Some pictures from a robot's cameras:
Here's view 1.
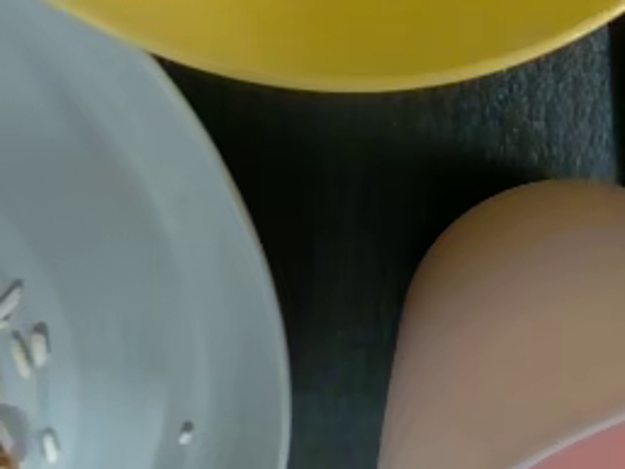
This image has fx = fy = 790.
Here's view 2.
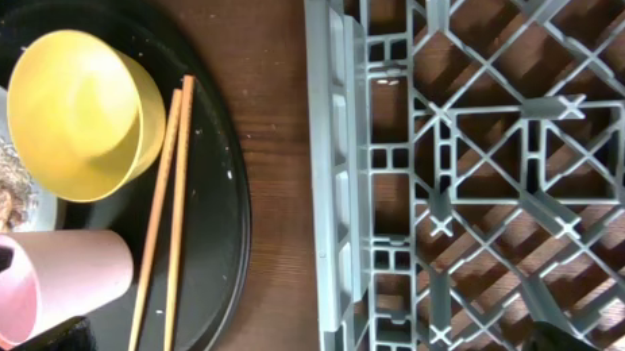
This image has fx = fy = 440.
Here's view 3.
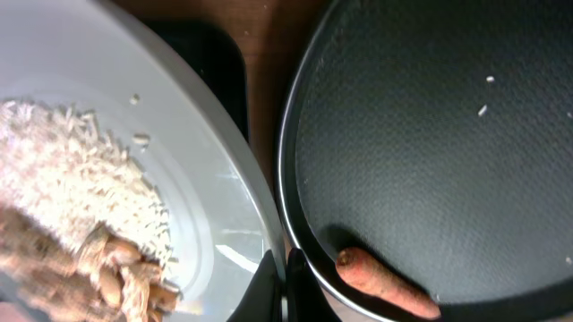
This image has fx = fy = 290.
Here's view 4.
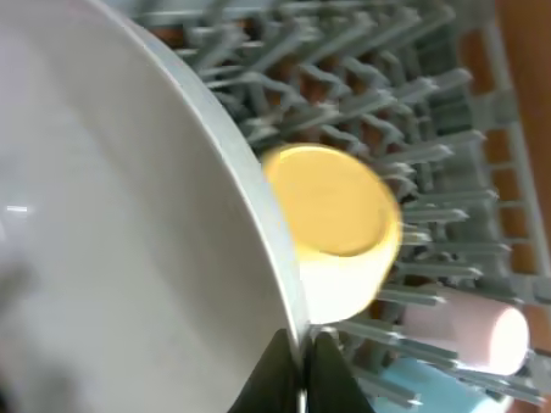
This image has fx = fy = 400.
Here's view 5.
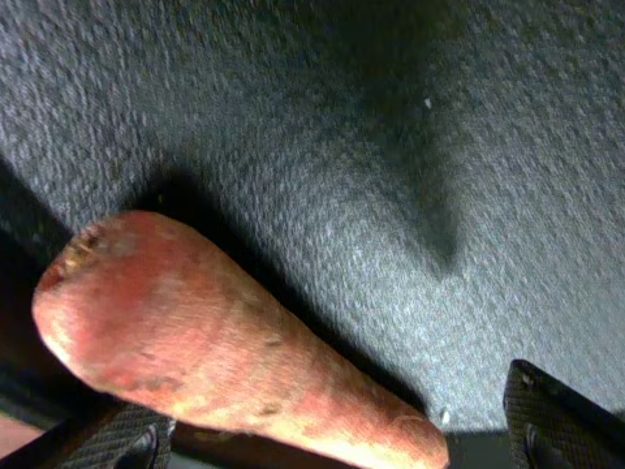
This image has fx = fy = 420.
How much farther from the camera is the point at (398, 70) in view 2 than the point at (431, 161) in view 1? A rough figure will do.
13 cm

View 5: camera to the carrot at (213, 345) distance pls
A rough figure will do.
8 cm

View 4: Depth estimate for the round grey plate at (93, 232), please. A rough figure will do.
15 cm

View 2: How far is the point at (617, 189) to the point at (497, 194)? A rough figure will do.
6 cm

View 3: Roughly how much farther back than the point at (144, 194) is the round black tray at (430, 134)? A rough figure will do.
9 cm

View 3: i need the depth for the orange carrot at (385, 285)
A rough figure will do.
24 cm

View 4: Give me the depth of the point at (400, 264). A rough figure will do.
37 cm

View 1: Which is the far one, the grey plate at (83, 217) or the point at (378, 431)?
the point at (378, 431)

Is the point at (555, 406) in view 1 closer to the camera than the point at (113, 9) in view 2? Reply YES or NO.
YES

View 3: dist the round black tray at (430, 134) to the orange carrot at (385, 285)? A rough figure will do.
13 cm

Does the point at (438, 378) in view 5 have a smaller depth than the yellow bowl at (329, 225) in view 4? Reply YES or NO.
YES

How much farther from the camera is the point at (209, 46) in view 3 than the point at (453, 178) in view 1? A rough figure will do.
3 cm

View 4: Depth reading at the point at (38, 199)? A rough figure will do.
16 cm

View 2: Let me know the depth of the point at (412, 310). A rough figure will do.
29 cm

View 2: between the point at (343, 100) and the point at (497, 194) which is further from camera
the point at (497, 194)

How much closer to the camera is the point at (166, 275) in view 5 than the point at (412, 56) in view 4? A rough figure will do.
35 cm

